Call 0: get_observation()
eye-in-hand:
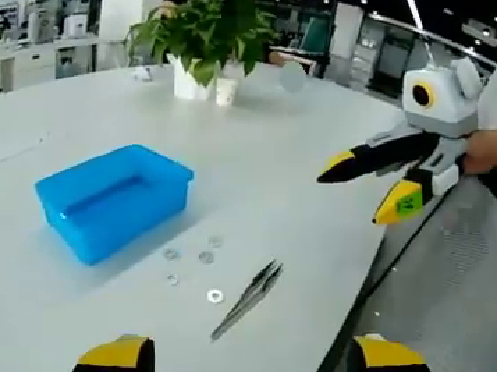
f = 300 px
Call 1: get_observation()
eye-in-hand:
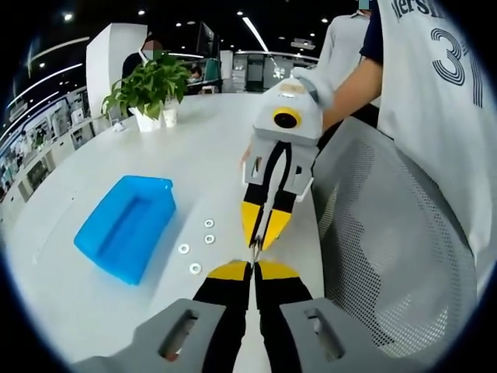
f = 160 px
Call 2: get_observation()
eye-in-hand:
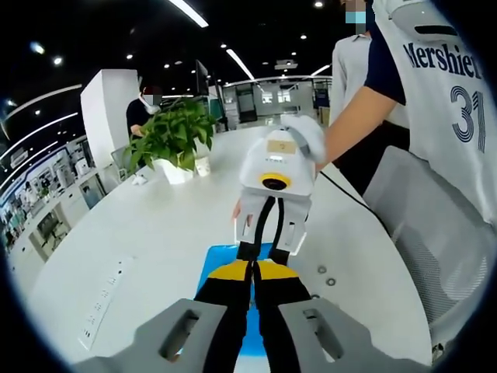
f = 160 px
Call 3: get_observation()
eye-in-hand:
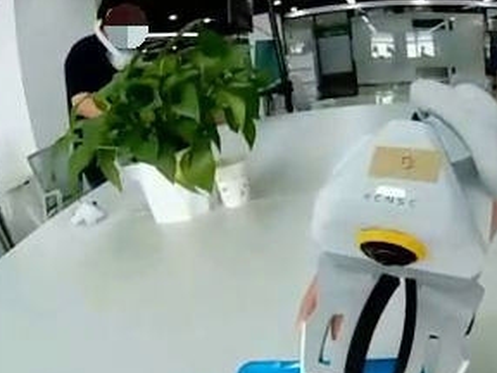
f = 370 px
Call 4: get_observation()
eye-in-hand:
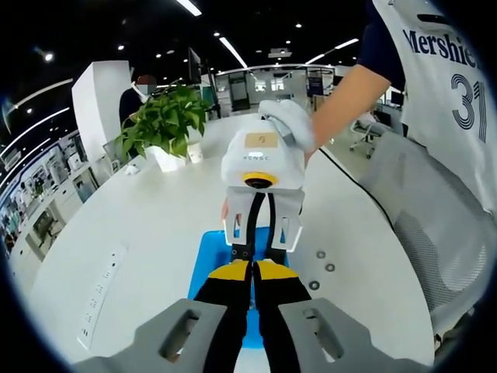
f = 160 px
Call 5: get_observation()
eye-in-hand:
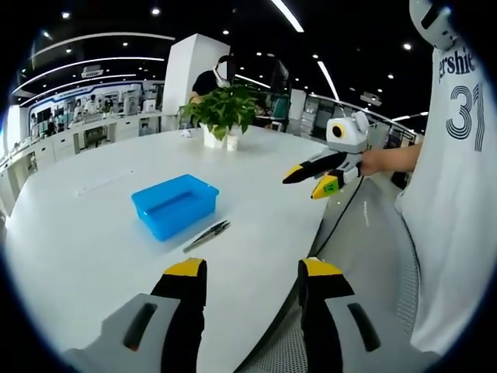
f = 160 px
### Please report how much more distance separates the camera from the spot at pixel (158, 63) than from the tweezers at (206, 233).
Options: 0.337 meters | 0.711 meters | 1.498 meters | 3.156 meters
3.156 meters

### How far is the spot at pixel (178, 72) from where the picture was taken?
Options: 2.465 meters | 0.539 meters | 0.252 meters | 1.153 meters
2.465 meters

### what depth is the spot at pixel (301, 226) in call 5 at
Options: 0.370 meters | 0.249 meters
0.370 meters

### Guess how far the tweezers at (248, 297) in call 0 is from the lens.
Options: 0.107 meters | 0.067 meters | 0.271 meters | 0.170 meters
0.271 meters

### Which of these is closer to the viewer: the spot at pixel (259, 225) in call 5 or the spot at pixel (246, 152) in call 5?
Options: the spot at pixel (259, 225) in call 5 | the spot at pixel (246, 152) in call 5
the spot at pixel (259, 225) in call 5

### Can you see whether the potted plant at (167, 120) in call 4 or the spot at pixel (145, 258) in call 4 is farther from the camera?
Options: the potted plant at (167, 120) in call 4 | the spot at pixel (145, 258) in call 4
the potted plant at (167, 120) in call 4

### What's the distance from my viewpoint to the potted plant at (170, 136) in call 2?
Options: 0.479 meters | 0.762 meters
0.479 meters

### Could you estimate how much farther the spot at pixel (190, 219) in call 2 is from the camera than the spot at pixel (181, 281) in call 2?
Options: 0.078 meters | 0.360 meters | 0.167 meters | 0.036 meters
0.167 meters

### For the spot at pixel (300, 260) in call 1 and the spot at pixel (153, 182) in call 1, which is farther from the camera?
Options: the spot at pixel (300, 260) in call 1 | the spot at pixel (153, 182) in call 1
the spot at pixel (153, 182) in call 1

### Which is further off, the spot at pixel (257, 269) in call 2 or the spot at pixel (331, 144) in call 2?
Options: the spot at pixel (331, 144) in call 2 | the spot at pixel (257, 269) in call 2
the spot at pixel (331, 144) in call 2

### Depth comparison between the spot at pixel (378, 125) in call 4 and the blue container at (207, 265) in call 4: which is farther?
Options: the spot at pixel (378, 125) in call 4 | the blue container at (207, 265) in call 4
the spot at pixel (378, 125) in call 4

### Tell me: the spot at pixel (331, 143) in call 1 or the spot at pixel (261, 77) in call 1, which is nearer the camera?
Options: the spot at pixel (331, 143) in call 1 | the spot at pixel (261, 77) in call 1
the spot at pixel (331, 143) in call 1

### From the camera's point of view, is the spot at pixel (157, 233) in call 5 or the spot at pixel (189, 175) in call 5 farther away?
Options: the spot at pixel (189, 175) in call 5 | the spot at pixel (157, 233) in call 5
the spot at pixel (189, 175) in call 5

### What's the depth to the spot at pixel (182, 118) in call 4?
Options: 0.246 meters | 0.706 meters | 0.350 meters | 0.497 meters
0.497 meters

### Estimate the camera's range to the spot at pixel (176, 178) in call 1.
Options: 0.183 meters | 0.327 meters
0.327 meters

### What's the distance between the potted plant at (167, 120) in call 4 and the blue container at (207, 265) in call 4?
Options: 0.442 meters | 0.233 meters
0.442 meters

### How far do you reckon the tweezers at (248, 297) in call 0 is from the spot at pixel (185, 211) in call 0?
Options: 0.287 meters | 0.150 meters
0.150 meters

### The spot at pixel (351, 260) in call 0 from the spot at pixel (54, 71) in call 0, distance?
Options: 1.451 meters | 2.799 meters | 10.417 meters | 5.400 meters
2.799 meters

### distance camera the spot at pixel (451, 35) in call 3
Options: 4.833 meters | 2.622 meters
4.833 meters

